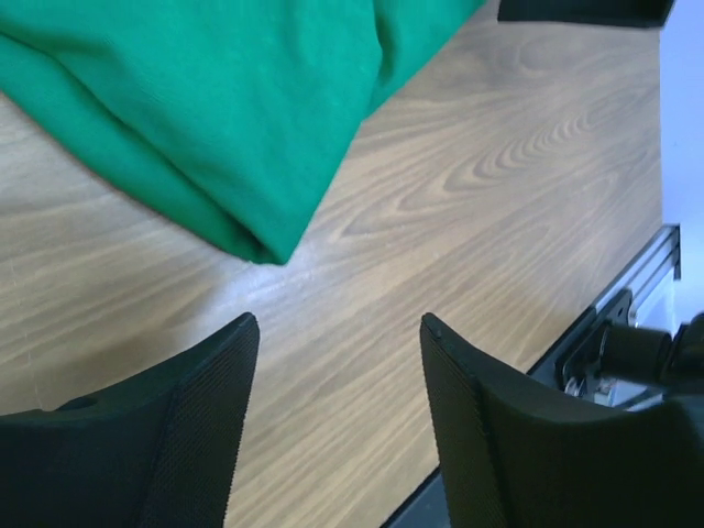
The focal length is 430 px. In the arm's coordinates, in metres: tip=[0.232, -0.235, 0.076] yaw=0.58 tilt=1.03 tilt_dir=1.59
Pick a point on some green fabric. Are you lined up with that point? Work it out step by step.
Green fabric: at (218, 110)
Going straight down, the gripper lands at: (248, 304)
Offset right in the picture ≈ -0.027 m
Offset up in the picture ≈ 0.074 m
Picture right, in the arm's axes = (cos(yaw), sin(yaw)) = (cos(0.58), sin(0.58)) = (0.836, 0.548)
Picture up, in the arm's axes = (-sin(yaw), cos(yaw)) = (-0.548, 0.836)
Move = offset right * picture right + offset up * picture up = -0.027 * (0.836, 0.548) + 0.074 * (-0.548, 0.836) = (-0.063, 0.047) m
Goal = tip + move = (0.232, -0.235) + (-0.063, 0.047) = (0.169, -0.188) m
Distance to move = sqrt((-0.063)^2 + 0.047^2) = 0.079 m
Lined up (within 0.02 m)? 0.079 >= 0.02, so no
